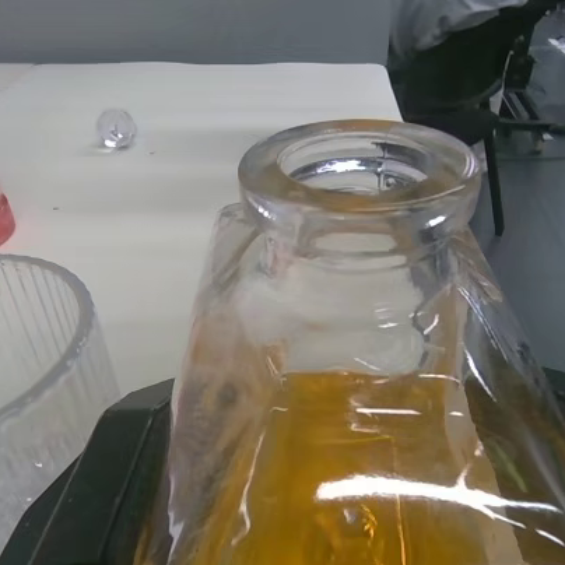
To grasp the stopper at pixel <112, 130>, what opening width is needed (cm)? roughly 3.1cm
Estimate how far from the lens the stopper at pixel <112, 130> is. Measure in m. About 0.441m.
